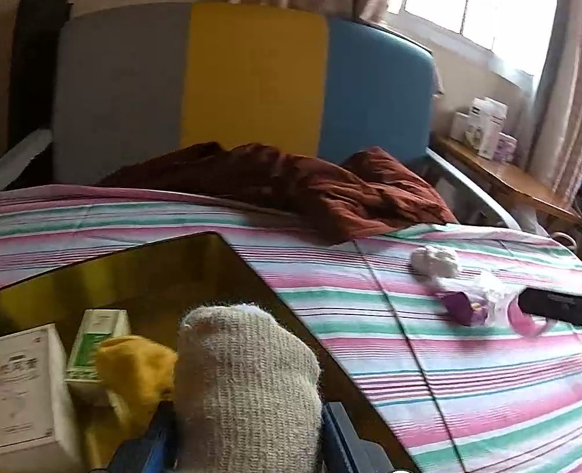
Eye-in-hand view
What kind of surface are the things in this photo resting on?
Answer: They are on a bed covered with a striped sheet.
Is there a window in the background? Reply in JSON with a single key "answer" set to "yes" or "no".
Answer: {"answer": "yes"}
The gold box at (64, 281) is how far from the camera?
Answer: 9.9 in
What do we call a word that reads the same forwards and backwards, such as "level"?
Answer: A palindrome
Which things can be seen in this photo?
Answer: There is an open box holding small cartons and a bunched yellow item, a beige ribbed bundle, a brown cloth, some small crumpled items, a multicoloured headboard, and a side table with white containers.
